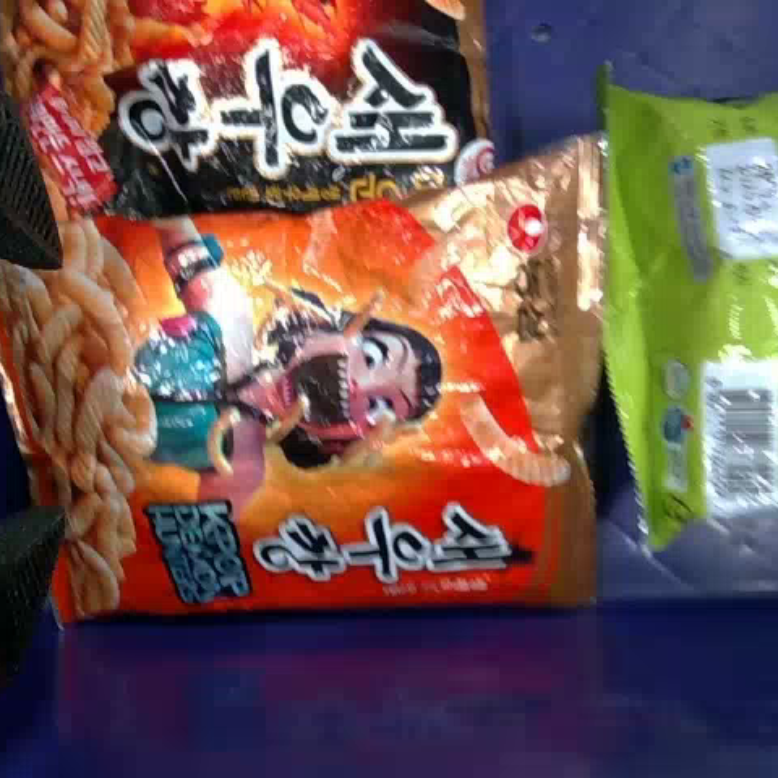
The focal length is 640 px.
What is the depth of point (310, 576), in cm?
23.7
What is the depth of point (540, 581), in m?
0.236
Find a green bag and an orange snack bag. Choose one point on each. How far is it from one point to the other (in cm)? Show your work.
Green bag: at (707, 324), depth ≈ 20.5 cm
Orange snack bag: at (324, 440), depth ≈ 21.4 cm
Difference in the image plane ≈ 12.9 cm
Depth difference = 21.4 - 20.5 = 0.9 cm
Total distance = √(difference in the image plane² + depth difference²) = √(12.9² + 0.9²) = 12.9 cm
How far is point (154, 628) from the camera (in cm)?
26.3
